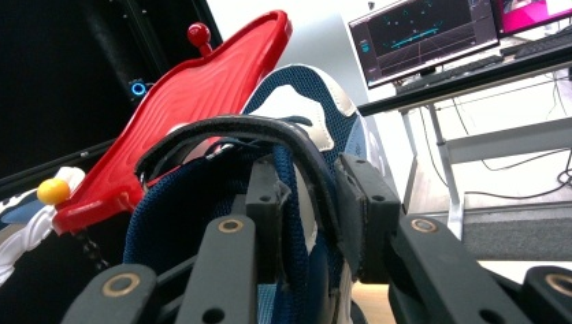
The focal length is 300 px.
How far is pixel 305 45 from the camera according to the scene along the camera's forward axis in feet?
5.344

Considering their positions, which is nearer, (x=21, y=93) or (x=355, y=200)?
(x=355, y=200)

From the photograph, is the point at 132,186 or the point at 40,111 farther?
the point at 40,111

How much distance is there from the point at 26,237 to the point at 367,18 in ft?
5.113

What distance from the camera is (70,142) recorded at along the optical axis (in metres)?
1.153

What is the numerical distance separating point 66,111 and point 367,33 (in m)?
1.405

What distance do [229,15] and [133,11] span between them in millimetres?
506

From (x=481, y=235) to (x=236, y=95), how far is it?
5.070ft

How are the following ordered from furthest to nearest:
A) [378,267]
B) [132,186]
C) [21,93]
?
[21,93] → [132,186] → [378,267]

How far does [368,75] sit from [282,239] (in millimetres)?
1628

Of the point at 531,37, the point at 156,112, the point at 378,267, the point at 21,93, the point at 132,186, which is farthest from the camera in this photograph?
the point at 531,37

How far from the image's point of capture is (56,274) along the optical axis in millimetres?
1055

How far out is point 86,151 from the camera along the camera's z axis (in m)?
1.171

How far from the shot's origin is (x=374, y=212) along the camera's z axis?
0.250 ft

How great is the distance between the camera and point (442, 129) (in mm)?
1574

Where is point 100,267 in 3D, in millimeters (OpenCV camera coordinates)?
(-231, 131, 367)

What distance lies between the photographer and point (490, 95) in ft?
5.323

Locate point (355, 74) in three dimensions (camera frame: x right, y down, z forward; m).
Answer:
(0.372, -0.472, 1.601)

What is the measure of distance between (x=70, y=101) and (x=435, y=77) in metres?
1.613

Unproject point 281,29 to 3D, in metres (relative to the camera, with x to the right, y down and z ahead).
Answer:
(-0.005, -0.148, 0.329)

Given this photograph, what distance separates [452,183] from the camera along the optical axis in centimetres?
164.7

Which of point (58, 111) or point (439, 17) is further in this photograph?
point (439, 17)

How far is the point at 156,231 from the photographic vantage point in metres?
0.116
